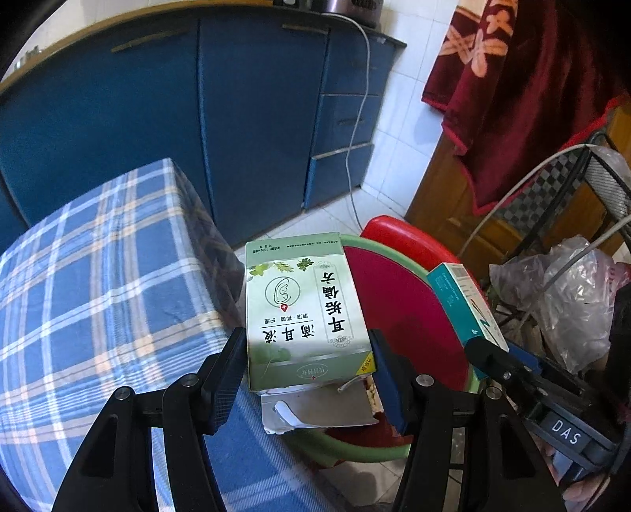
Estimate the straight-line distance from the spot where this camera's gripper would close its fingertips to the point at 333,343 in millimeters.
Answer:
28

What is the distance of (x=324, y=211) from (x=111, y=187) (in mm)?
925

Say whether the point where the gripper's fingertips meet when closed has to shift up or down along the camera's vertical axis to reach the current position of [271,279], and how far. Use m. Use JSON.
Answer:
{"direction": "up", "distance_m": 0.029}

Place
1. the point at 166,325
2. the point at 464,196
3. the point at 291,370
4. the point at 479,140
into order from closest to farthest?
the point at 291,370
the point at 166,325
the point at 479,140
the point at 464,196

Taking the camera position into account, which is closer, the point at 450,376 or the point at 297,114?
the point at 450,376

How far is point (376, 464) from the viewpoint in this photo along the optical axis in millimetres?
494

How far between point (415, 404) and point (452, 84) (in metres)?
0.879

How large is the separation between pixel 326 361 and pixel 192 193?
0.300 meters

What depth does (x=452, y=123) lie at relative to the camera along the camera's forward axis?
1.476ft

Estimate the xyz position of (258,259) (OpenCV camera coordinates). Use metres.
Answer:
(-0.028, -0.005, 0.133)

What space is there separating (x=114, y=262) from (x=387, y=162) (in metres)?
1.123

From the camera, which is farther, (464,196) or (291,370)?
(464,196)

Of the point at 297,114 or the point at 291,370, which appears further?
the point at 297,114

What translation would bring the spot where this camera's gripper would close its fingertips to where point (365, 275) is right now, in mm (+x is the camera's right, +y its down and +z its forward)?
(75, -26, 193)

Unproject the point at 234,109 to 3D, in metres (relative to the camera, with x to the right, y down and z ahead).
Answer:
(-0.182, -0.383, 0.470)

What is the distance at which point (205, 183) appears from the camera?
1.872 ft

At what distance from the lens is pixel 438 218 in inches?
33.78

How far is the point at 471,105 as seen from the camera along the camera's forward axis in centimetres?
38.9

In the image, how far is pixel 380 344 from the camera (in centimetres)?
10.1

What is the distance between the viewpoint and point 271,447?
102 mm

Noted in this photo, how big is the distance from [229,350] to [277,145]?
0.695 m

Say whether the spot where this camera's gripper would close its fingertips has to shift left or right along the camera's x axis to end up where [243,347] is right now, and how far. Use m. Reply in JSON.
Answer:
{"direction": "left", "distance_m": 0.030}

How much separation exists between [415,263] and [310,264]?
21.5cm

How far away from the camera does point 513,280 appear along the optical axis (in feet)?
0.985

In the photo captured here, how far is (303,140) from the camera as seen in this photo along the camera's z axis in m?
0.716

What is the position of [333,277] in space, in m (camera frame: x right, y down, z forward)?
(0.012, 0.004, 0.124)

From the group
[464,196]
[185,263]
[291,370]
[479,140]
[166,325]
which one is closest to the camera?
[291,370]
